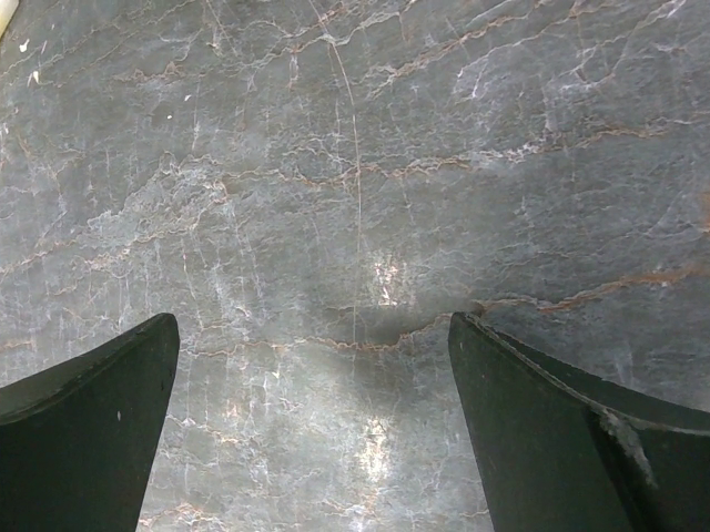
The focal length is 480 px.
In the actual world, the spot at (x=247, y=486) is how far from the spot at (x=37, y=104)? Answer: 24.6 cm
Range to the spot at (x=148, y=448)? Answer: 11.8 cm
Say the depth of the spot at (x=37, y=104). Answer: 26.8 cm
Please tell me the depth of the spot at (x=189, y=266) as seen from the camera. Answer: 21.0 cm
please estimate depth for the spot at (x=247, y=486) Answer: 19.3 cm
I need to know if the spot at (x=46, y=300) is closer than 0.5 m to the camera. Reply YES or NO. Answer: YES
